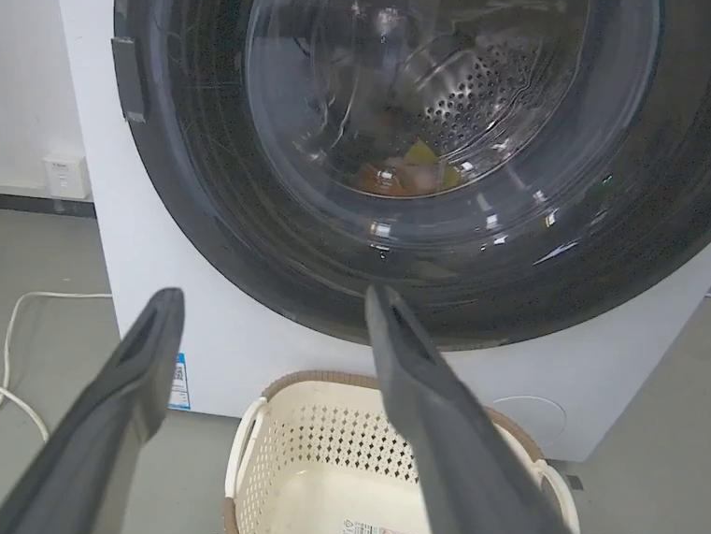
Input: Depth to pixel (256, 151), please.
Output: 403 mm, roughly.
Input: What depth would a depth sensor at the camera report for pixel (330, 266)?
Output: It's 431 mm away.
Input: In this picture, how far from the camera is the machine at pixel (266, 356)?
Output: 539 mm, roughly.
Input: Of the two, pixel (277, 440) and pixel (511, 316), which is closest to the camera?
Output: Pixel (511, 316) is closer.
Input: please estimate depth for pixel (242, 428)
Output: The camera is 424 mm from pixel (242, 428).
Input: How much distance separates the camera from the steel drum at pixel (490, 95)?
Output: Around 410 mm.
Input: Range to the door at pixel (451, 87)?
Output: About 407 mm.
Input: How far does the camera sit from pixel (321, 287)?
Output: Roughly 436 mm from the viewpoint.
